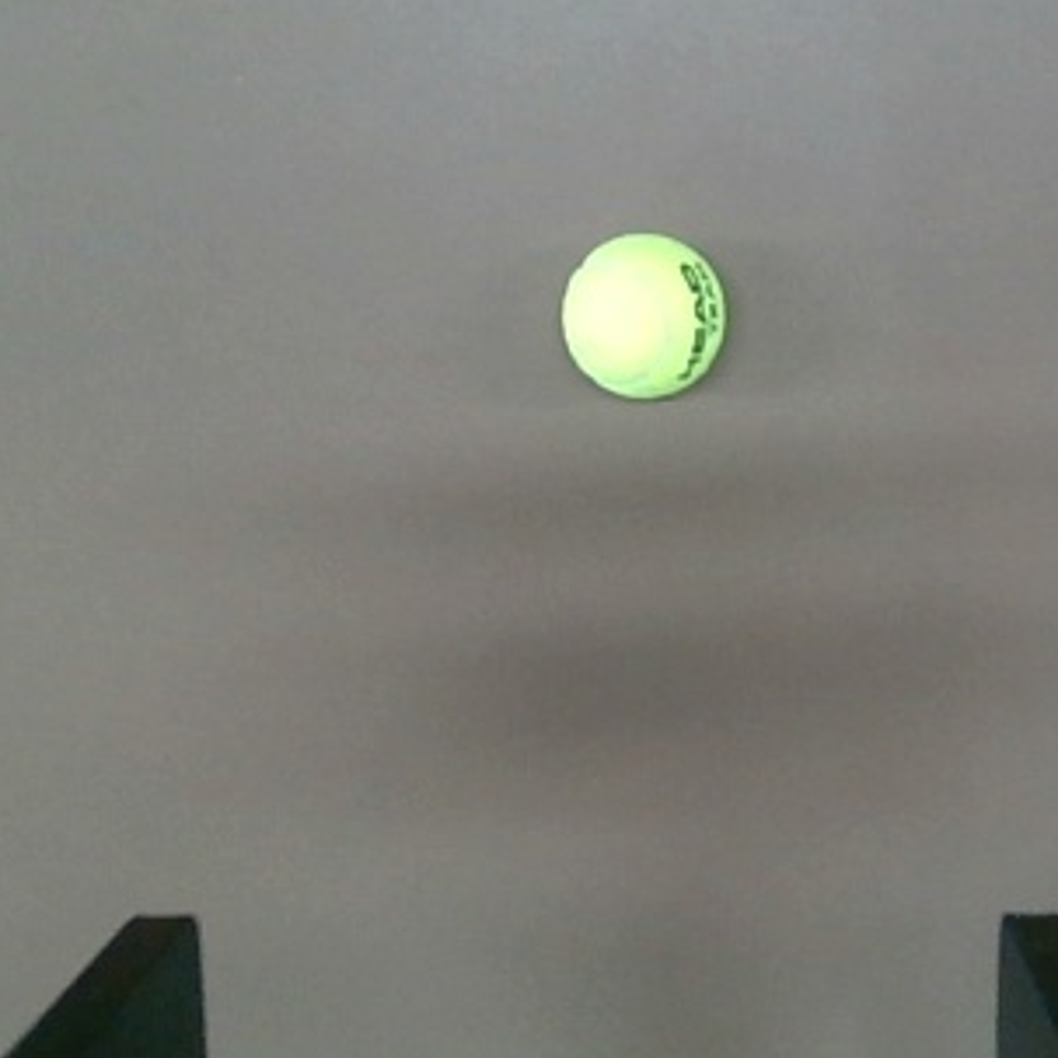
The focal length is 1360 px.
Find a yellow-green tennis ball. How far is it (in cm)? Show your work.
Pixel: (647, 309)
Endpoints: (563, 316), (724, 316)
Size in pixels = 724 - 563 = 161 px
Physical size ≈ 6.4 cm
Depth = focal length · physical size / size in pixels = 1360 · 6.4 / 161 = 54.1 cm
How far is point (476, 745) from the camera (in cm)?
62.5
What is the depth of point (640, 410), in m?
0.592
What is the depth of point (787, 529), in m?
0.601
